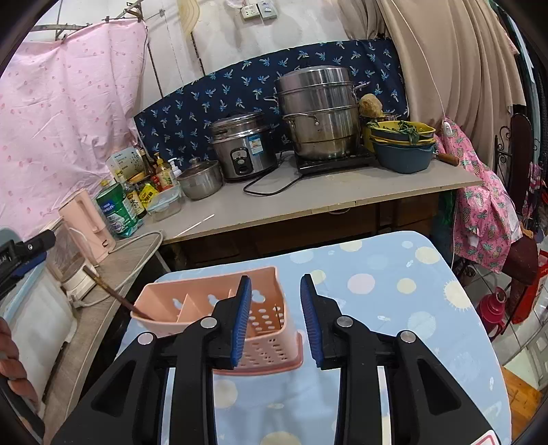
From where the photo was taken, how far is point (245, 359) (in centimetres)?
22.5

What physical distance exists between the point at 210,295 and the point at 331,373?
18.9cm

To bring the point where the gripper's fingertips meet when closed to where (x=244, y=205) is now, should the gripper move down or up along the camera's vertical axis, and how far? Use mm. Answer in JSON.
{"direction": "up", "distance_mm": 113}

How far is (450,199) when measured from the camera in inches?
23.48

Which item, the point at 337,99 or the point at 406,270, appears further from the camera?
the point at 337,99

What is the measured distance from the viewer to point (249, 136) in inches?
28.95

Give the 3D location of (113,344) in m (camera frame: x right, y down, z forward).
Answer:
(-0.388, 0.275, 0.340)

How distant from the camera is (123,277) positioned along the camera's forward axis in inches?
17.01

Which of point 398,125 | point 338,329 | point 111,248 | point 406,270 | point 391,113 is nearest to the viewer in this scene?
point 338,329

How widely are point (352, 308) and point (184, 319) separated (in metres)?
0.244

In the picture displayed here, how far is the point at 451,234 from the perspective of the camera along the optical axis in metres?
0.640

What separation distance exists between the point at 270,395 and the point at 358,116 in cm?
80.1

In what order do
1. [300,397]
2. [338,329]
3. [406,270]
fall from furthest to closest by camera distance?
[406,270] → [300,397] → [338,329]

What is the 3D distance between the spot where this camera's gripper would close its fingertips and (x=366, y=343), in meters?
0.074

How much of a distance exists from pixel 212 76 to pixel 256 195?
0.688 meters

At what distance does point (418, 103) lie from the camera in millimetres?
684

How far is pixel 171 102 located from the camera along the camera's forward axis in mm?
868

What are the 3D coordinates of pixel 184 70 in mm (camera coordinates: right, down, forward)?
(-504, -890, 851)

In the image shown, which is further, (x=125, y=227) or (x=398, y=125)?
(x=125, y=227)

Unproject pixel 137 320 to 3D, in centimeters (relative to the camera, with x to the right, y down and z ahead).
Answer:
(-16.8, 11.0, 20.1)

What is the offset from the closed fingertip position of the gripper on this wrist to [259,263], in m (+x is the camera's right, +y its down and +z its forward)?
(-0.035, 0.036, 0.324)

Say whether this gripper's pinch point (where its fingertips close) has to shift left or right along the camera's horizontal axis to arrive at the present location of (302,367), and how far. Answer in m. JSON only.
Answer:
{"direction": "right", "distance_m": 0.036}

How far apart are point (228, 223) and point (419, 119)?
37.99 inches

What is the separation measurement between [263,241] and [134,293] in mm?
439

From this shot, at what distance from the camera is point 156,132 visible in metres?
0.972

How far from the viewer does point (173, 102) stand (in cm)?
87.0

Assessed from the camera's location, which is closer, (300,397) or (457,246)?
(300,397)
